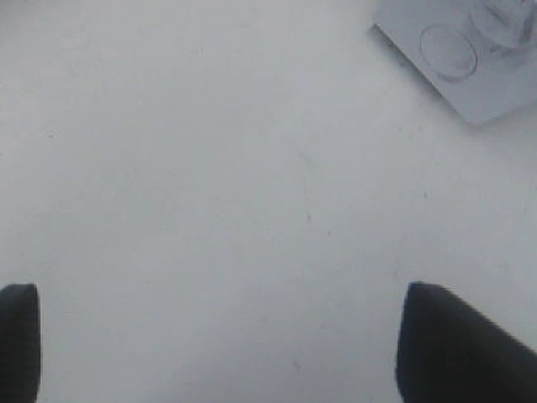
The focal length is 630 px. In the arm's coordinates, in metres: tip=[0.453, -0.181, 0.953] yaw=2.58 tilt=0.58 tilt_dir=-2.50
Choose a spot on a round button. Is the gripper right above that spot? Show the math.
Round button: pixel (446, 50)
Going straight down, the gripper lands at: (115, 297)
Error right in the image ~ 0.178 m
Error up in the image ~ 0.137 m
Image right, in the arm's axes = (cos(yaw), sin(yaw)) = (cos(2.58), sin(2.58)) = (-0.846, 0.533)
Image up, in the arm's axes = (-sin(yaw), cos(yaw)) = (-0.533, -0.846)
Move = error right * image right + error up * image up = 0.178 * (-0.846, 0.533) + 0.137 * (-0.533, -0.846) = (-0.224, -0.021) m
Goal = tip + move = (0.453, -0.181) + (-0.224, -0.021) = (0.229, -0.202) m
Distance to move = sqrt((-0.224)**2 + (-0.021)**2) = 0.225 m
Lined up (within 0.02 m)? 0.225 >= 0.02, so no
